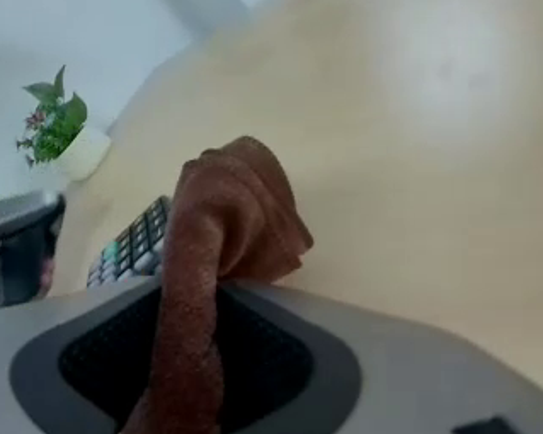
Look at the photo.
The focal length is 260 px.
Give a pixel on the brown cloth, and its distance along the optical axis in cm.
(201, 290), 10 centimeters
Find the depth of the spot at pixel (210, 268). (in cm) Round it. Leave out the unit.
10
